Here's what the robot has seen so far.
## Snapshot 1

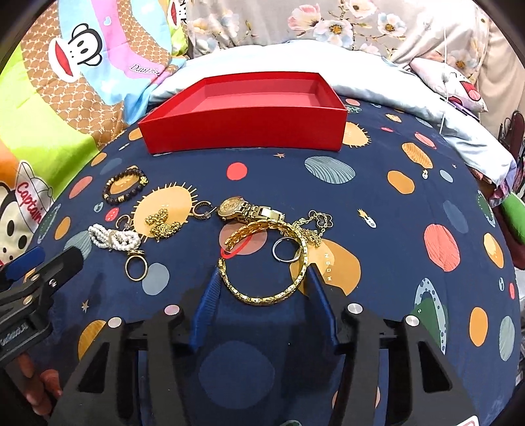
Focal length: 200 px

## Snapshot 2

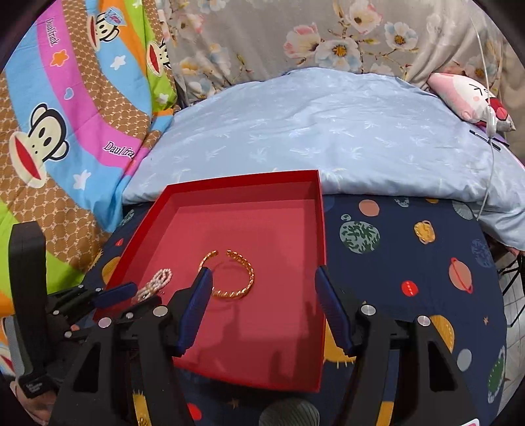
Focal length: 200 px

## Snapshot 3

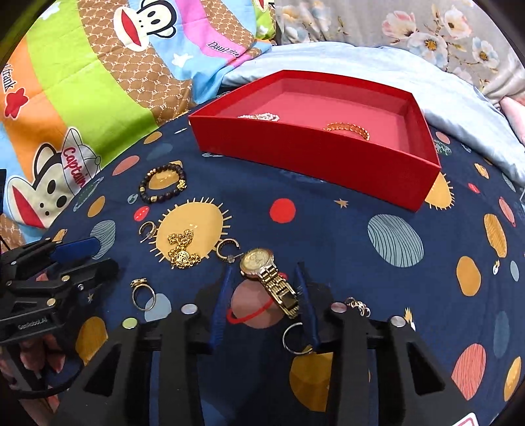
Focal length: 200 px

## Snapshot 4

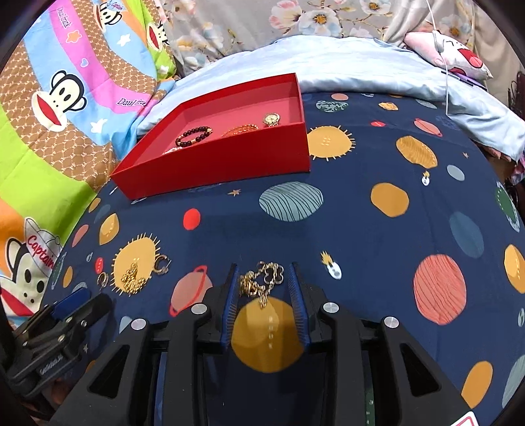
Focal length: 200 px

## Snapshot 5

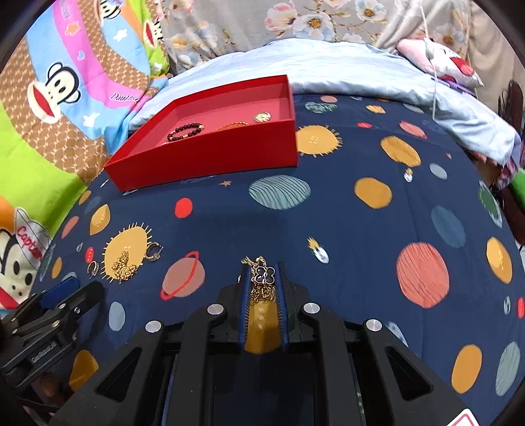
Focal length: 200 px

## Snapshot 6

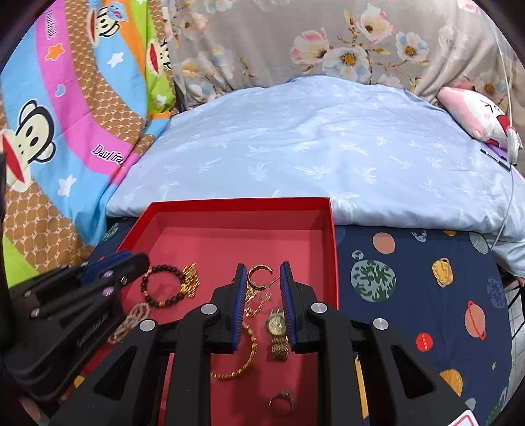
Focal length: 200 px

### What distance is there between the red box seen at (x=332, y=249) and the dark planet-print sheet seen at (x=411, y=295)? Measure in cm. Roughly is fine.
10 centimetres

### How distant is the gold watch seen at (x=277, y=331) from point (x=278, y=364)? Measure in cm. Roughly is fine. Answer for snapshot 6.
3 centimetres

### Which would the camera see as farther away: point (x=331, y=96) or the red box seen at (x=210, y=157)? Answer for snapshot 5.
point (x=331, y=96)

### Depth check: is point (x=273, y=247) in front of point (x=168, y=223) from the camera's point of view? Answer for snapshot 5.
yes

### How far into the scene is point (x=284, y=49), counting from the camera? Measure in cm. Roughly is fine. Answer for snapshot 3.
62 centimetres

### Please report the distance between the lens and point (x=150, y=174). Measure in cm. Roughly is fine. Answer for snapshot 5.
20 centimetres

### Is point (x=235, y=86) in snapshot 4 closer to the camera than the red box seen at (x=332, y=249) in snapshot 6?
no

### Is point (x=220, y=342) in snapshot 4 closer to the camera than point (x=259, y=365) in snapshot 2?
yes

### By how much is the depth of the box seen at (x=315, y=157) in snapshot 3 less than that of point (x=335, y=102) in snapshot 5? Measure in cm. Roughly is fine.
14 centimetres

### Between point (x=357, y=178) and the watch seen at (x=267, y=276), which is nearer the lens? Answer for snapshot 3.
the watch seen at (x=267, y=276)

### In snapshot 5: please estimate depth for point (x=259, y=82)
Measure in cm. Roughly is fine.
31 centimetres

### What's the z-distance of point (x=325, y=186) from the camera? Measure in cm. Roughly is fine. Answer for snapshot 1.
17 centimetres

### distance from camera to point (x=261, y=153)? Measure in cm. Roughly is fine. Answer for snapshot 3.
18 centimetres

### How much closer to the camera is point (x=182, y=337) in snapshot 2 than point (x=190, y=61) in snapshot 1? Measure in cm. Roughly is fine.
58 centimetres

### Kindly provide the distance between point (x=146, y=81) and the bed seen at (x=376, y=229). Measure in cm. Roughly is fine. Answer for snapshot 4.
81 centimetres

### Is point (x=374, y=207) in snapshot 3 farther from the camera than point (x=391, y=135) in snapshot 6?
no

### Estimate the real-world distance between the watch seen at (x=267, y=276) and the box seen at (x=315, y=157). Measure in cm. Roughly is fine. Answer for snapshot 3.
10 centimetres

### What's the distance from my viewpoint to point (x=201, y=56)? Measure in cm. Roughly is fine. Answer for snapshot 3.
40 centimetres

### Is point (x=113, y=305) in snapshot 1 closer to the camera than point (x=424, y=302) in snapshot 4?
no

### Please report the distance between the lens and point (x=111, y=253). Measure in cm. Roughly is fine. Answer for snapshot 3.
15 centimetres

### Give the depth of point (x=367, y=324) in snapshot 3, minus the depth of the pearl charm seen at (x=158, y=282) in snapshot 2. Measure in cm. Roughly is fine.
-15 centimetres

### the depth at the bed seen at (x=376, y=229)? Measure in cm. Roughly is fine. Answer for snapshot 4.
13 centimetres

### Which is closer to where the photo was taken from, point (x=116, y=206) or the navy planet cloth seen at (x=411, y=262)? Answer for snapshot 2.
the navy planet cloth seen at (x=411, y=262)

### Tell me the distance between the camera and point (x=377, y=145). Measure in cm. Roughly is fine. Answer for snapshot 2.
31 centimetres

